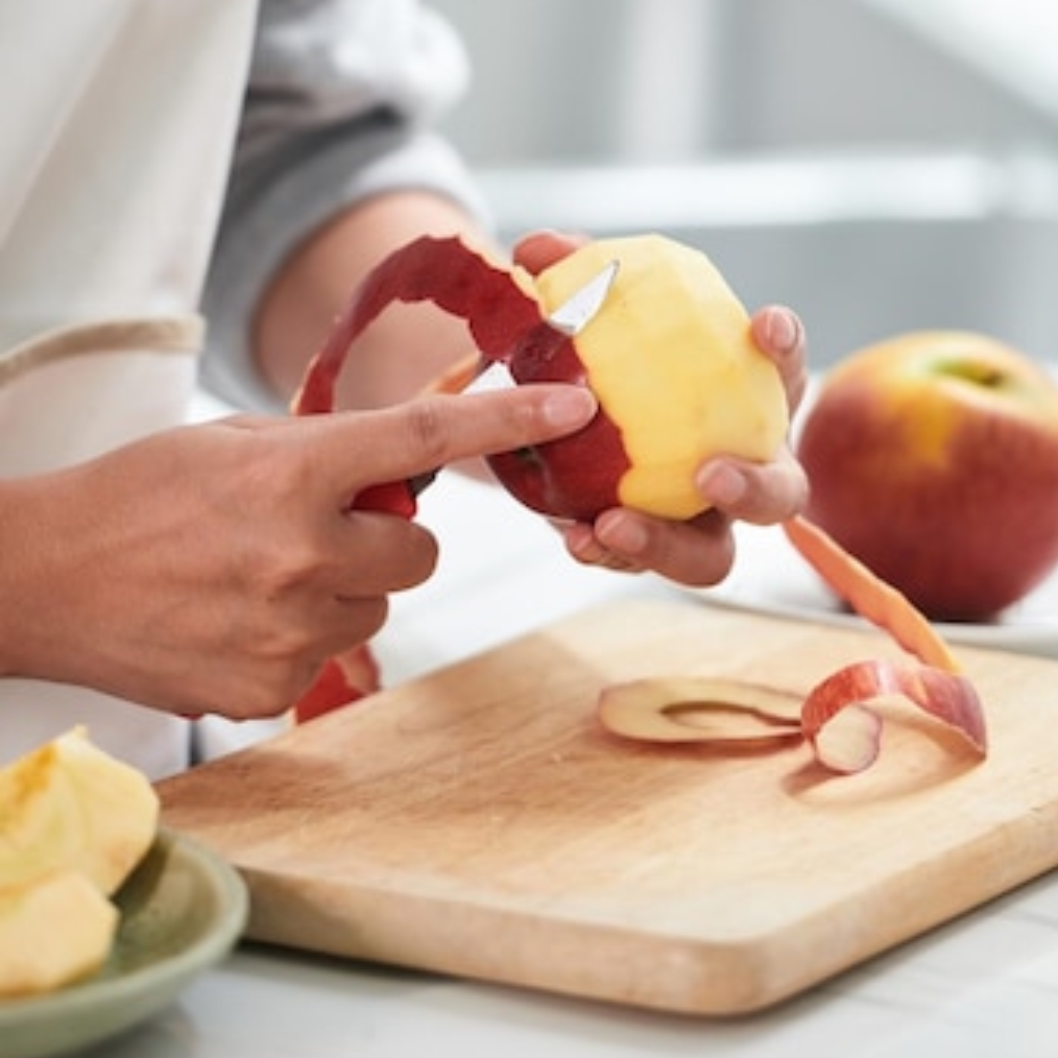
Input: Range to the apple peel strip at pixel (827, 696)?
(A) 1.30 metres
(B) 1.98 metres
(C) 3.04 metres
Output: (A) 1.30 metres
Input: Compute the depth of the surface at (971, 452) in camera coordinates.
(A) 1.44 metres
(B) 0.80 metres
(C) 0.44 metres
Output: (A) 1.44 metres
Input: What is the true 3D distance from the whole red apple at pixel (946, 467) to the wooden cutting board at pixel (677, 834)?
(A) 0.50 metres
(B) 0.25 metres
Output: (B) 0.25 metres
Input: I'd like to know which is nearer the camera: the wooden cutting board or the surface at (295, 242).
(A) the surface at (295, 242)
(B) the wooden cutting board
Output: (B) the wooden cutting board
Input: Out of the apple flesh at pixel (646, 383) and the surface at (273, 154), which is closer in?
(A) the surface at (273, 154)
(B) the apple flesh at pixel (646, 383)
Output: (B) the apple flesh at pixel (646, 383)
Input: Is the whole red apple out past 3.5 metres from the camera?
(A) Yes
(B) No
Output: (B) No
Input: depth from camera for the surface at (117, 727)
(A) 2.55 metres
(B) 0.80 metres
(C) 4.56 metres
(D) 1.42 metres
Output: (D) 1.42 metres
